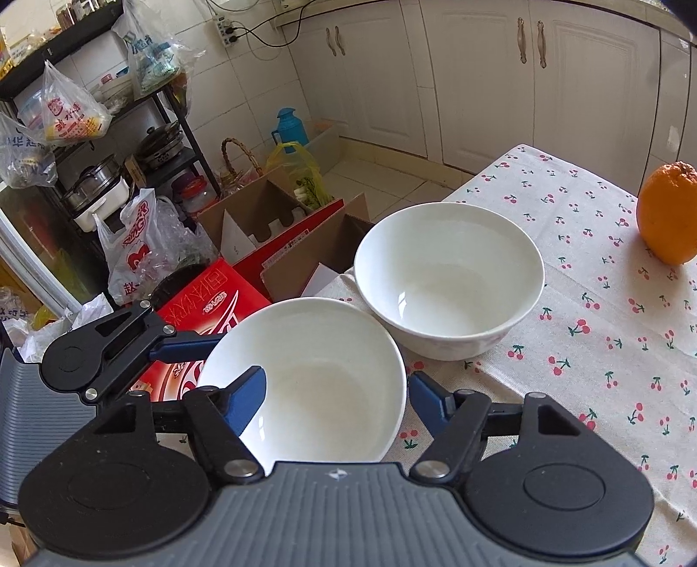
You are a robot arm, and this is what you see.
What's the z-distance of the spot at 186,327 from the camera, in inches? 18.9 inches
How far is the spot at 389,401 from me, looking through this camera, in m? 0.136 metres
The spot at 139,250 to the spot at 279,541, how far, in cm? 111.7 centimetres
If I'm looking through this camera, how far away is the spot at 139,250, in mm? 927 millimetres
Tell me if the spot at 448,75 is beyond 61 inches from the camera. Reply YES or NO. NO
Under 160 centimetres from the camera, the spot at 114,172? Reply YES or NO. YES
